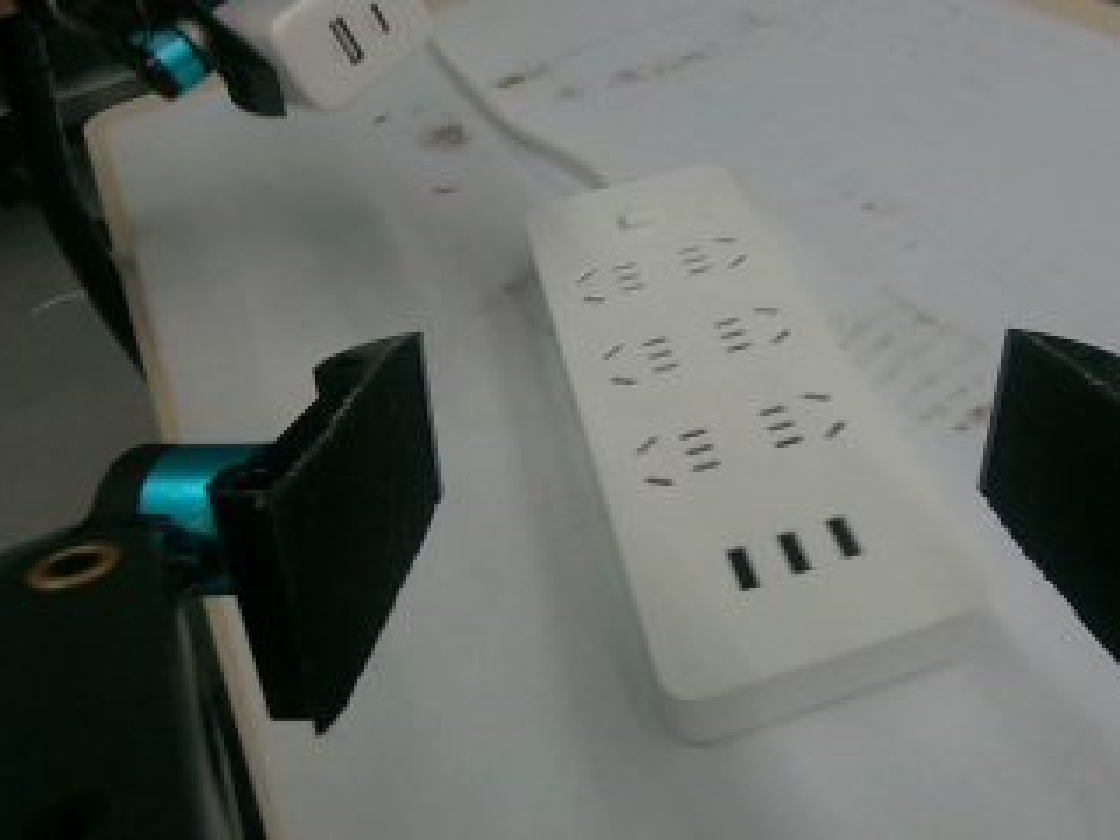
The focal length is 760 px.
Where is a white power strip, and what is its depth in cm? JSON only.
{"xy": [792, 551], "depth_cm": 19.7}
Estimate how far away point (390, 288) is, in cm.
33.5
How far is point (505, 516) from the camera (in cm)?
25.0
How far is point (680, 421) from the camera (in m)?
0.229
